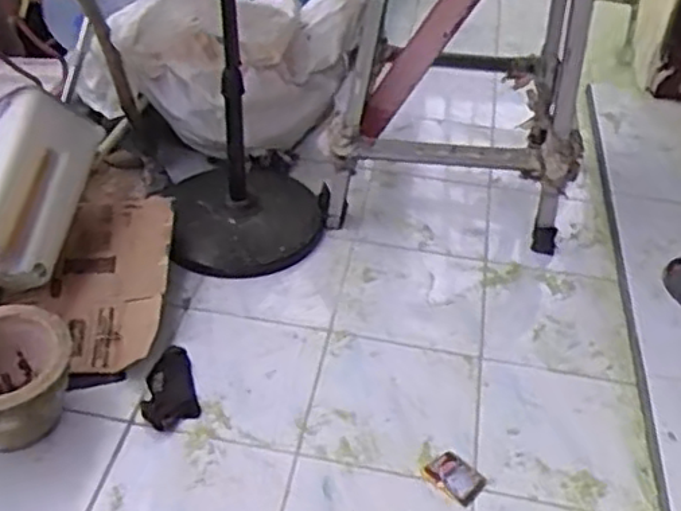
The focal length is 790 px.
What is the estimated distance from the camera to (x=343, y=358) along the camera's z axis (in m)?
1.551

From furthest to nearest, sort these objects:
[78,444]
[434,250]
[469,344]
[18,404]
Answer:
[434,250]
[469,344]
[78,444]
[18,404]

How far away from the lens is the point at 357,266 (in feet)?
5.821

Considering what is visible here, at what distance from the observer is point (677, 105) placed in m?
2.310

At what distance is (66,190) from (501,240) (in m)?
1.103

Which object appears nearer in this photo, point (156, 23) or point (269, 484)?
point (269, 484)

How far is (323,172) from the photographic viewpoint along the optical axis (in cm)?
214.0

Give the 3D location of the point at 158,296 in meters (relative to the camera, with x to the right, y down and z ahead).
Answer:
(-0.374, 0.084, 1.614)

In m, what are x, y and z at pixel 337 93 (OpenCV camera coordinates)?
(-0.009, -0.418, 2.018)

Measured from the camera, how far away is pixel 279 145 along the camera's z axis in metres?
2.048

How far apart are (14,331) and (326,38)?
995 millimetres

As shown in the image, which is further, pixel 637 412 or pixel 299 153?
pixel 299 153

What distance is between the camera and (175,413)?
4.711 feet

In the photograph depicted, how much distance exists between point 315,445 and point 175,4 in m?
0.948

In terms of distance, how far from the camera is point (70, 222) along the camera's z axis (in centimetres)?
167.2

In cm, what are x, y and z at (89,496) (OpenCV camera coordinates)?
(-41.6, 39.9, 131.5)

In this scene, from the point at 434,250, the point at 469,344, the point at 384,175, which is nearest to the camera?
the point at 469,344

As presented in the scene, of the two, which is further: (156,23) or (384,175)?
(384,175)

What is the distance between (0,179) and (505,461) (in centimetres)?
119.7

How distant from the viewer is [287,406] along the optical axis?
145.4 cm

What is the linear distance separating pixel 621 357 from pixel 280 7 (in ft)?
3.548

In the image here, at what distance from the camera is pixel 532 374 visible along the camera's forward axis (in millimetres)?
1524

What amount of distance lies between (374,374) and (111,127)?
0.954 m
